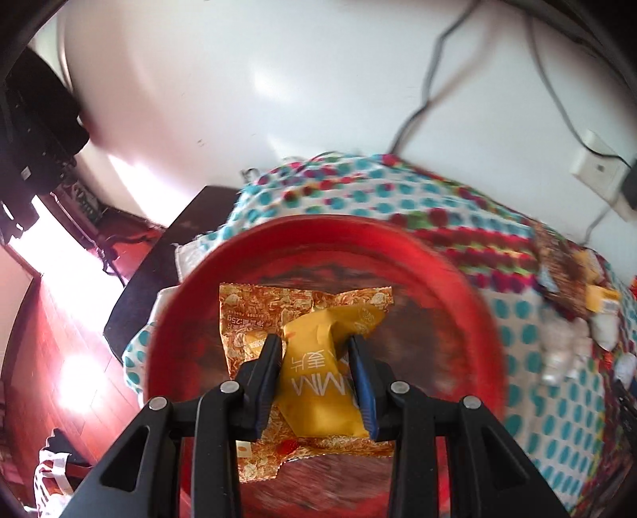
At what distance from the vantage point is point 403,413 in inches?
2.44

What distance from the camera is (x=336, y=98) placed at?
300 millimetres

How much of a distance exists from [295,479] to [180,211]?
966 millimetres

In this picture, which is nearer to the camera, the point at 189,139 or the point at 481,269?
the point at 481,269

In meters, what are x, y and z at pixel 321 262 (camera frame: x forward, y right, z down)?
(0.266, 0.007, -0.014)

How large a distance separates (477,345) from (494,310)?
62 mm

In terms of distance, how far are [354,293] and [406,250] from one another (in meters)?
0.12

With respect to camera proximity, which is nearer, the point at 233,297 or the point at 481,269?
the point at 233,297

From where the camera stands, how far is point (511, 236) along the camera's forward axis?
0.873ft

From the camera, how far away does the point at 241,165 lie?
0.51 m

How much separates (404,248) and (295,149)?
30.4cm

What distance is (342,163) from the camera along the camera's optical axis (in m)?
0.36

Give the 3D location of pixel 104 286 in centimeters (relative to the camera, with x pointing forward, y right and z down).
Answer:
(105.5, -124.7, 6.7)

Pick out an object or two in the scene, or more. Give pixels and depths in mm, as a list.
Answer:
- red tray (458, 287): 207 mm
- yellow snack packet (319, 383): 98 mm

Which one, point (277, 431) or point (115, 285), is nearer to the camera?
point (277, 431)

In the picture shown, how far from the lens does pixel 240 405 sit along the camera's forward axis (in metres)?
0.07

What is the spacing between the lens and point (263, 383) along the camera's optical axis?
0.264 feet

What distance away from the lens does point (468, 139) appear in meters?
0.26
